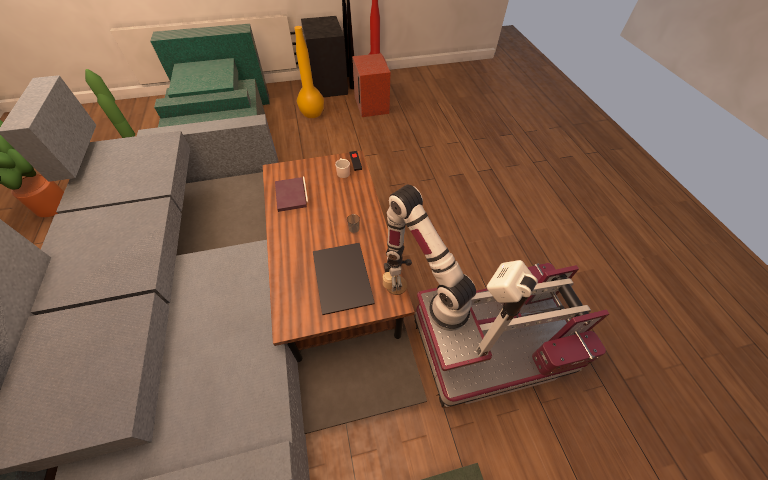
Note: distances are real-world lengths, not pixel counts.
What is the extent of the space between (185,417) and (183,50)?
2935 millimetres

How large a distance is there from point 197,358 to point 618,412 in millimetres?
2169

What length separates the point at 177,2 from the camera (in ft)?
10.210

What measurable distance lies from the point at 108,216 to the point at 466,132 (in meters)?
2.826

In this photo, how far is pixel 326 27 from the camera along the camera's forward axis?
3.309 m

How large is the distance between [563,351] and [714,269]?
1661 mm

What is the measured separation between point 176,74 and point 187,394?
2.655 m

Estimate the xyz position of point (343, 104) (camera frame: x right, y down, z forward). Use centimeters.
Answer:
(-41.1, -137.7, 356.7)

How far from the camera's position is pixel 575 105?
3.617 m

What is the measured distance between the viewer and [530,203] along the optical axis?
2782 millimetres

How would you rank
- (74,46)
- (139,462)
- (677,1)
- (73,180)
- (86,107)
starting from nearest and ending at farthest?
(139,462)
(73,180)
(74,46)
(86,107)
(677,1)

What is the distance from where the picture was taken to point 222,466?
133.0 centimetres

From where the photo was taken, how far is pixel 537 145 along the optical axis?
3.218 meters

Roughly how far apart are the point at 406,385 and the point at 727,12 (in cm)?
469.1

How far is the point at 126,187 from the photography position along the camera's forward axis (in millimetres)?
2075

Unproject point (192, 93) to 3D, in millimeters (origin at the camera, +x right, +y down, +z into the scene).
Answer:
(-1534, -1173, 2812)

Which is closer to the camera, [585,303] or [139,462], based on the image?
[139,462]

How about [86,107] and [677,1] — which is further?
[677,1]

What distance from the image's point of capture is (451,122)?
134.27 inches

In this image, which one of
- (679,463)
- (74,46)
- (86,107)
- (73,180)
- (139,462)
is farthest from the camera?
(86,107)

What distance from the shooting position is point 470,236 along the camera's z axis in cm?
257.5

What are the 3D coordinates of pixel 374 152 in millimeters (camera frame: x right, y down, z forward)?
(-85, -779, 3126)

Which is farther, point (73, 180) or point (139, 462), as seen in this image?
point (73, 180)
